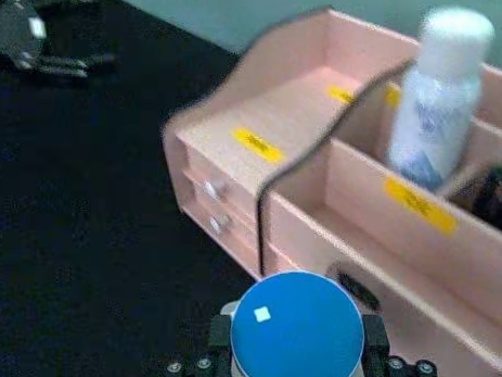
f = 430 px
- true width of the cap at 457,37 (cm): 3.4
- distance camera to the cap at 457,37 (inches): 8.4
